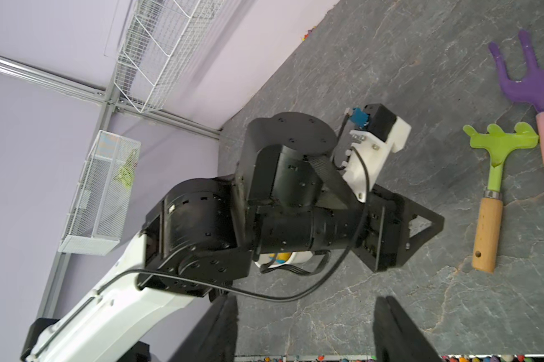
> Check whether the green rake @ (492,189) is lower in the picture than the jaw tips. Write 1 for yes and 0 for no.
0
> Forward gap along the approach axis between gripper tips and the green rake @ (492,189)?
22.8 cm
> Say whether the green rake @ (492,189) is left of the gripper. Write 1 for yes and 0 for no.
0
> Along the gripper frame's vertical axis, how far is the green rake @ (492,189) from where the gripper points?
9.9 cm down
